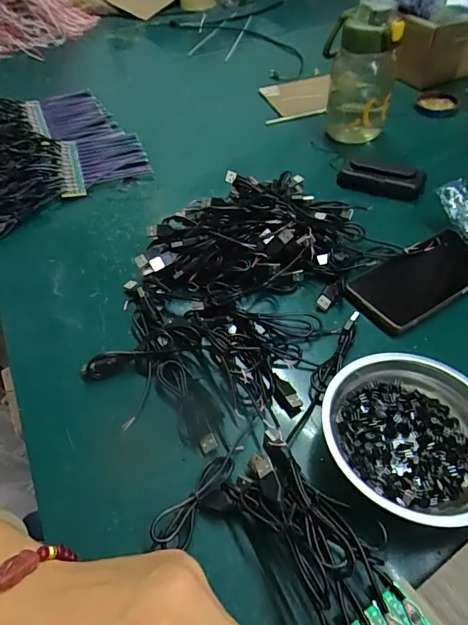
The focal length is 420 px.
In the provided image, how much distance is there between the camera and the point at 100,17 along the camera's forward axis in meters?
1.051

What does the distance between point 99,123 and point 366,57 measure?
16.80 inches

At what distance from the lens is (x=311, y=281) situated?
1.481ft

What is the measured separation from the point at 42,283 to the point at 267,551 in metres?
0.361

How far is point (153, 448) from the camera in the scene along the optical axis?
1.091 feet

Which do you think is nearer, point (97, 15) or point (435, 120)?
point (435, 120)

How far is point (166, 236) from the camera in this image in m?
0.456

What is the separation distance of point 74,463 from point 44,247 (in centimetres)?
29.4

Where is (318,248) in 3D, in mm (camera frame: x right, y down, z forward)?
(91, -69, 456)

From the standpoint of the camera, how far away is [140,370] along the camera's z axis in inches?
15.09

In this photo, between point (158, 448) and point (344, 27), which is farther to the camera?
point (344, 27)

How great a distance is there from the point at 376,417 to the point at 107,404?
22.4 centimetres

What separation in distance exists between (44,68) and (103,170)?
0.490m

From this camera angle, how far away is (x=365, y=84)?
626 millimetres

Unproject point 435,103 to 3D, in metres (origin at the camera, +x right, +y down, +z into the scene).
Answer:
(0.316, -0.327, 0.669)

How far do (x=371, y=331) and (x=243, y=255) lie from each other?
148 millimetres

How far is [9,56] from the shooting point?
0.911 metres

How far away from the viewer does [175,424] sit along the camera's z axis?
1.131 ft

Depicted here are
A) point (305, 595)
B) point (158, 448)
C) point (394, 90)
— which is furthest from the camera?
point (394, 90)

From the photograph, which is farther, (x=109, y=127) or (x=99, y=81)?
(x=99, y=81)

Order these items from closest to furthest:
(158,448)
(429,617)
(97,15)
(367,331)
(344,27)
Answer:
(429,617)
(158,448)
(367,331)
(344,27)
(97,15)

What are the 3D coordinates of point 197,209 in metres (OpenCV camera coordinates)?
(-0.041, -0.115, 0.472)

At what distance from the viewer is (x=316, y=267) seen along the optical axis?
449mm
